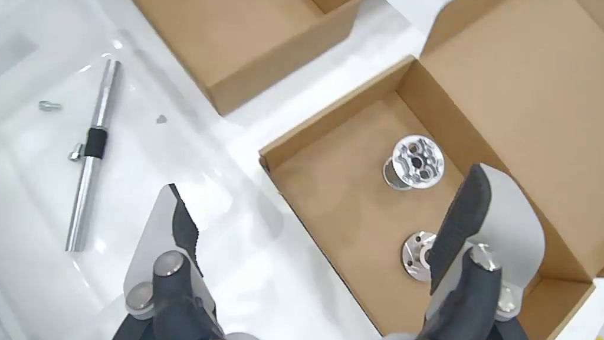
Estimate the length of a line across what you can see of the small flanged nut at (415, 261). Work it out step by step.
Real size ≈ 5.1 cm
Endpoints: (414, 279), (419, 231)
Size in pixels = √((419 - 414)² + (279 - 231)²) = 48 px
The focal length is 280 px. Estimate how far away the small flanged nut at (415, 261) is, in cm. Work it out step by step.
Depth = focal length × real size / size in pixels = 280 × 5.1 / 48 = 29.8 cm
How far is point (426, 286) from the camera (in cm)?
30.5
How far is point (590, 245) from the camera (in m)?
0.294
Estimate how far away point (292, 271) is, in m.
0.290
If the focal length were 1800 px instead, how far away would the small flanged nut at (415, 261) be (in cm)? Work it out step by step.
Depth = focal length × real size / size in pixels = 1800 × 5.1 / 48 = 191.2 cm
